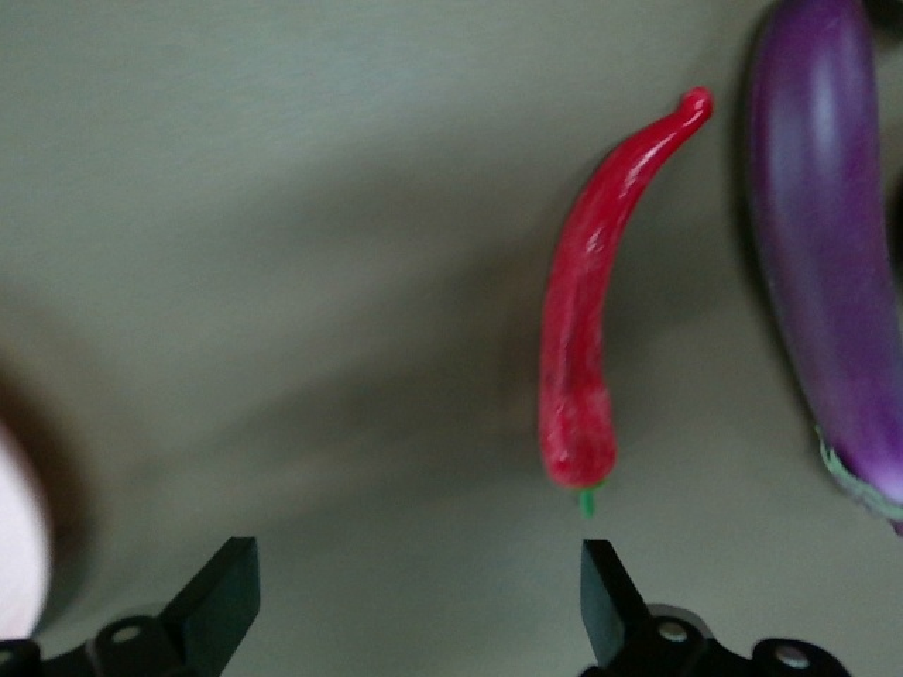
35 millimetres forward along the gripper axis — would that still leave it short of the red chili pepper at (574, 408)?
yep
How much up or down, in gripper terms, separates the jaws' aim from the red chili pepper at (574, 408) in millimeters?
31 up
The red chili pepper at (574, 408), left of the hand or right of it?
right
